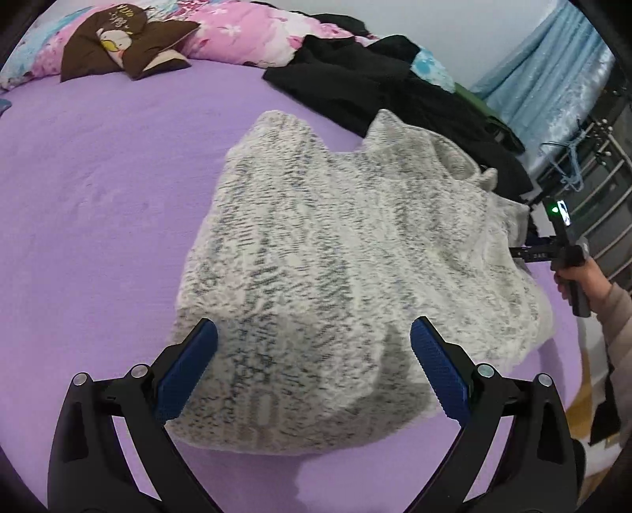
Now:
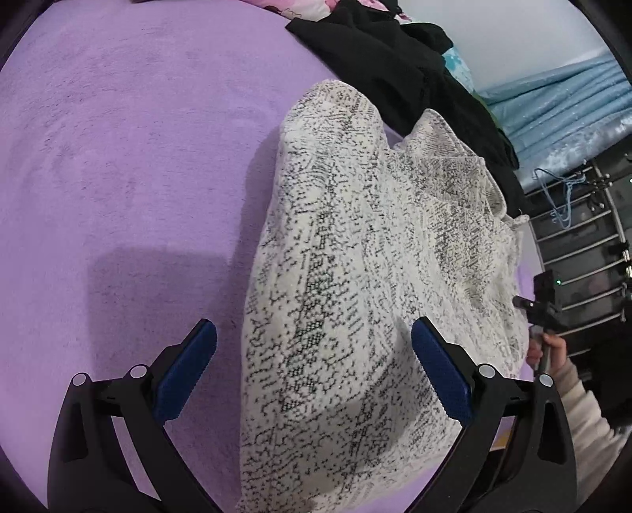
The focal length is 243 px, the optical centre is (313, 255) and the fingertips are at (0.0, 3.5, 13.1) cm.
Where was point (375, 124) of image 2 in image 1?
[301, 131]
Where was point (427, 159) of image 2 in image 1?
[379, 150]
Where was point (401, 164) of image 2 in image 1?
[357, 161]
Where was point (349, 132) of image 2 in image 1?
[275, 142]
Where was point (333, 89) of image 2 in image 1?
[267, 116]
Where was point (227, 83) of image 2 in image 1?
[207, 134]
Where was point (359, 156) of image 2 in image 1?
[280, 155]
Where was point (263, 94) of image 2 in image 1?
[236, 136]
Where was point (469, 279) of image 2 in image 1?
[438, 242]
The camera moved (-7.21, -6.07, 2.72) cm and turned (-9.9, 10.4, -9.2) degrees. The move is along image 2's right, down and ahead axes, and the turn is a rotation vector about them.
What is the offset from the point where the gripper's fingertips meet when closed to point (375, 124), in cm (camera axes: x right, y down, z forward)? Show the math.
In image 1: (301, 131)
Lens distortion: too large to triangulate
Depth by eye ≈ 15.2 cm
Right of the camera ≈ 4.5 cm
Down from the camera ≈ -9.4 cm
Offset = (right, down, depth) - fingertips = (4.5, -9.4, 15.2) - (0.0, 3.5, 13.1) = (4.5, -12.9, 2.1) cm
Would the fingertips close on that exact spot? no
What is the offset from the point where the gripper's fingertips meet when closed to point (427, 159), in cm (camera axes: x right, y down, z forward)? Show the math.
In image 1: (379, 150)
Lens distortion: too large to triangulate
Depth by eye ≈ 23.9 cm
Right of the camera ≈ 13.0 cm
Down from the camera ≈ -11.0 cm
Offset = (right, down, depth) - fingertips = (13.0, -11.0, 23.9) - (0.0, 3.5, 13.1) = (13.0, -14.5, 10.8) cm
Would the fingertips close on that exact spot? no
